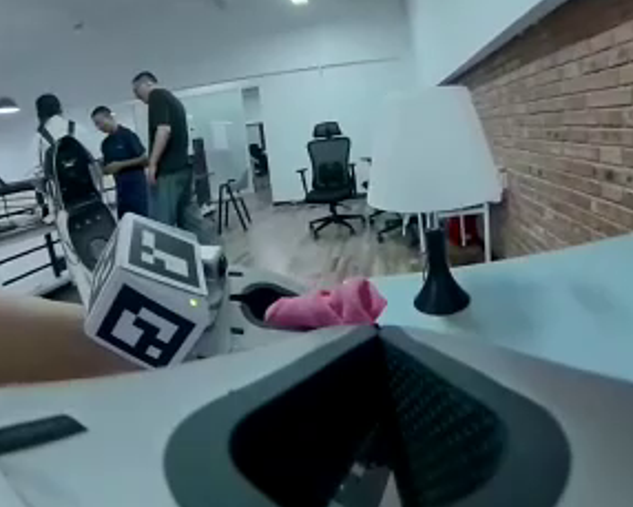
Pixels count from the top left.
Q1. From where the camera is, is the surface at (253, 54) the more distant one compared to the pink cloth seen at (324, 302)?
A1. Yes

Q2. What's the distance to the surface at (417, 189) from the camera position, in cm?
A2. 42.2 centimetres

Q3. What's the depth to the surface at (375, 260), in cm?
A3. 270.0 centimetres

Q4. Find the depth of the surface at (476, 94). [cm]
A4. 182.2 centimetres

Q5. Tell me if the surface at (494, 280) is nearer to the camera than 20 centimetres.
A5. No

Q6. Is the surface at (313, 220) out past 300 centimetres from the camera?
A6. Yes

